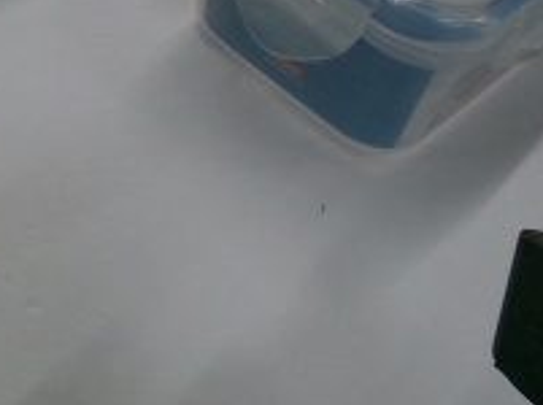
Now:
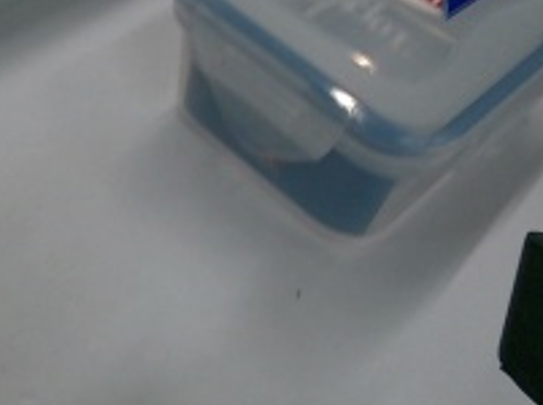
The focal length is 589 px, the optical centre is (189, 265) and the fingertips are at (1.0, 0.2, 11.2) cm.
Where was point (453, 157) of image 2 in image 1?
[496, 44]
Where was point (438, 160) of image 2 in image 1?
[479, 46]
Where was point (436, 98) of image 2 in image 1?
out of view
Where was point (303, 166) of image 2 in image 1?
[329, 63]
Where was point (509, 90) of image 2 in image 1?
out of view
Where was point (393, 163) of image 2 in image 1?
[428, 49]
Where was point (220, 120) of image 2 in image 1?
[240, 27]
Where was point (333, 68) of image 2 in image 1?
out of view
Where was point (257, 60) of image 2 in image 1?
out of view
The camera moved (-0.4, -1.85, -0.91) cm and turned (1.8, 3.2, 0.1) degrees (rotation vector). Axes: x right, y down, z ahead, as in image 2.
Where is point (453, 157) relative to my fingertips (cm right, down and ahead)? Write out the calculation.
Match in image 1: (496, 44)
Lens distortion: small
Corrected for the turn = (496, 44) rotated by (-1.8, -3.2, -0.1) degrees = (452, 70)
Disparity in y = 70 − 157 = -87 px
Pixels from centre = 70 − 265 = -195 px
Depth = (focal length × move down − pixels from centre × move ahead) ÷ disparity = (589 × (-1.85) − (-195) × (-0.91)) ÷ (-87) = (-1089.65 − 177.45) ÷ (-87) = -1267.1 ÷ (-87) = 14.6 cm
Right of the camera = (x − centre x) × depth ÷ focal length = (453 − 189) × 14.6 ÷ 589 = 6.5 cm
Down from the camera = (y − centre y) × depth ÷ focal length = (157 − 265) × 14.6 ÷ 589 = -2.7 cm
Offset = (right, down, depth) − fingertips = (6.5, -2.7, 14.6) − (1.0, 0.2, 11.2) = (5.5, -2.9, 3.4) cm
Is that point where the fingertips would close? no
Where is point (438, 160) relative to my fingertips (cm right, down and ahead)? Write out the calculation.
Match in image 1: (479, 46)
Lens distortion: small
Corrected for the turn = (479, 46) rotated by (-1.8, -3.2, -0.1) degrees = (436, 72)
Disparity in y = 72 − 160 = -88 px
Pixels from centre = 72 − 265 = -193 px
Depth = (focal length × move down − pixels from centre × move ahead) ÷ disparity = (589 × (-1.85) − (-193) × (-0.91)) ÷ (-88) = (-1089.65 − 175.63) ÷ (-88) = -1265.28 ÷ (-88) = 14.4 cm
Right of the camera = (x − centre x) × depth ÷ focal length = (438 − 189) × 14.4 ÷ 589 = 6.1 cm
Down from the camera = (y − centre y) × depth ÷ focal length = (160 − 265) × 14.4 ÷ 589 = -2.6 cm
Offset = (right, down, depth) − fingertips = (6.1, -2.6, 14.4) − (1.0, 0.2, 11.2) = (5.1, -2.8, 3.2) cm
Is that point where the fingertips would close? no
